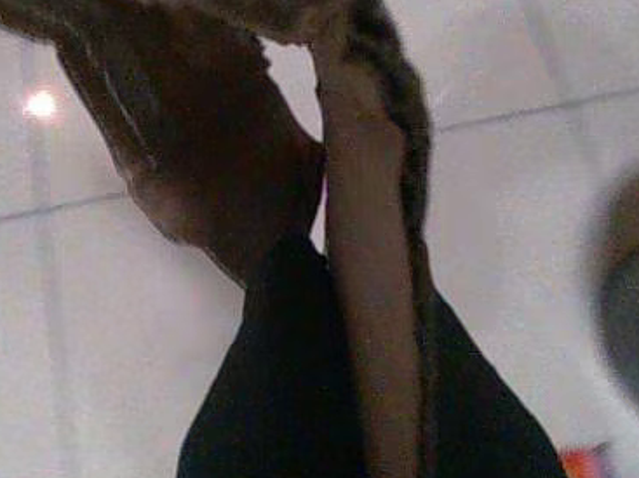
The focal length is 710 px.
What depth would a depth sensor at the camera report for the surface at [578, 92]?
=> approx. 724 mm
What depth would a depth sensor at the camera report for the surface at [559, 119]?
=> approx. 716 mm
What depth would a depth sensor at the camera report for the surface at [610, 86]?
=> approx. 728 mm
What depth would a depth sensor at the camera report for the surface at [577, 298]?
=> approx. 665 mm
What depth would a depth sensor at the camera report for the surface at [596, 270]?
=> approx. 672 mm
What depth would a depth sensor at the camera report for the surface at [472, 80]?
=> approx. 726 mm
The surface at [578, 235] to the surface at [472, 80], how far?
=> approx. 187 mm
